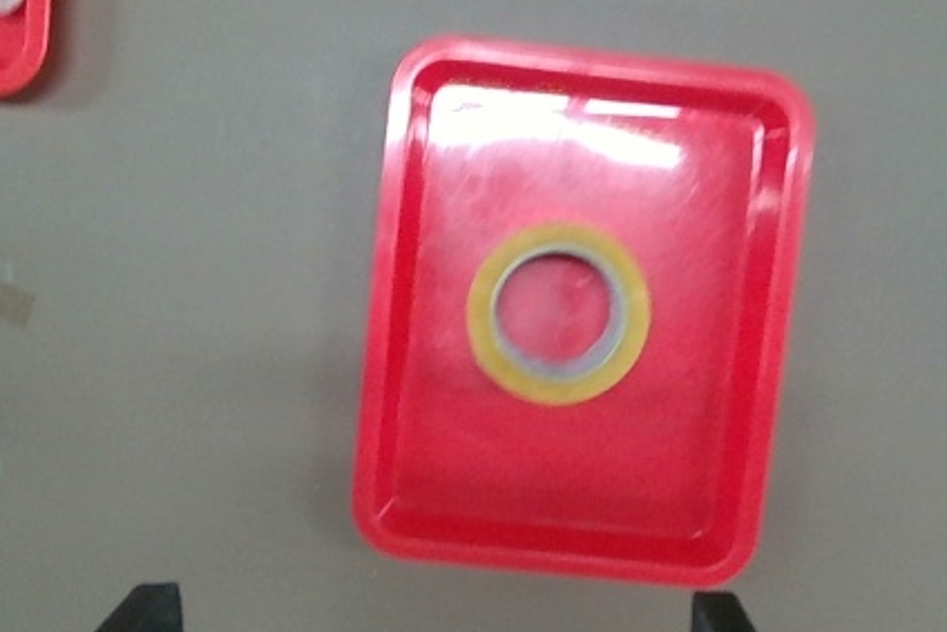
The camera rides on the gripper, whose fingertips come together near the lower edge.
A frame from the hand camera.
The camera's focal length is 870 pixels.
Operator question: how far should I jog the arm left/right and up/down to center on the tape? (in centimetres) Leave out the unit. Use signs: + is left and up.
[-5.3, 0.2]
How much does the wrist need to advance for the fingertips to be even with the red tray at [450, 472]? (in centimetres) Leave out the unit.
41.1
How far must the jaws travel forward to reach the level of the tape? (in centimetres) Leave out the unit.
41.3
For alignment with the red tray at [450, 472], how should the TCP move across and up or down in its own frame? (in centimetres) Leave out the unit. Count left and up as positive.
[2.0, -10.8]
